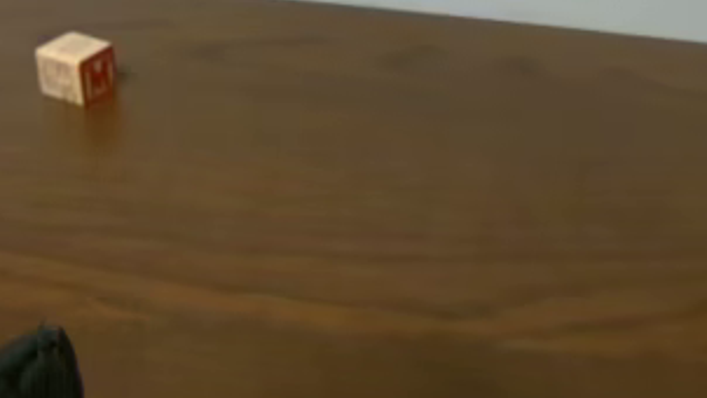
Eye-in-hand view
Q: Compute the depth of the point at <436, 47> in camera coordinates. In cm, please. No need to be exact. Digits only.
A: 55
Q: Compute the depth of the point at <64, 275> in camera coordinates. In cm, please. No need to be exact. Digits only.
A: 35
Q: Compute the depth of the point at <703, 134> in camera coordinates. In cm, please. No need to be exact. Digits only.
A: 48
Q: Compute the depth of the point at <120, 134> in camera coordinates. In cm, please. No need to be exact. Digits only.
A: 44
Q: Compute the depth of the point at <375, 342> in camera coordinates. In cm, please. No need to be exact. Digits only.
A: 33
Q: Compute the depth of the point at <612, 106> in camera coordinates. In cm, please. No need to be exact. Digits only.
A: 50
